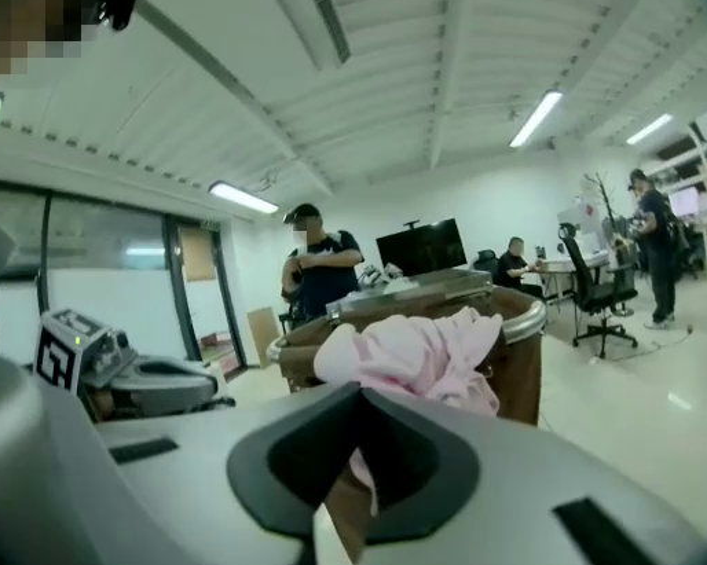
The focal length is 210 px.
Q1. Which one is more distant from the lens: pixel x=374, y=129 or pixel x=334, y=242? Tell me briefly.
A1. I think pixel x=374, y=129.

Q2. I wonder if pixel x=187, y=327 is further away from the camera than pixel x=534, y=400. True or false?
A2. True

Q3. Depth to pixel x=411, y=244, please. [meters] Round it. Tell me briefly.
A3. About 2.9 metres from the camera.

Q4. Pixel x=310, y=235 and pixel x=301, y=118: which one is nearer to the camera? Tell me briefly.
A4. Should be pixel x=310, y=235.

Q5. how far is it pixel x=187, y=327 to pixel x=310, y=235
[meters] Round it. Tell me briefly.
A5. The distance is about 2.4 metres.

Q6. distance pixel x=334, y=242 and pixel x=374, y=129
[meters] Round it. Tell me briefly.
A6. That's roughly 1.8 metres.

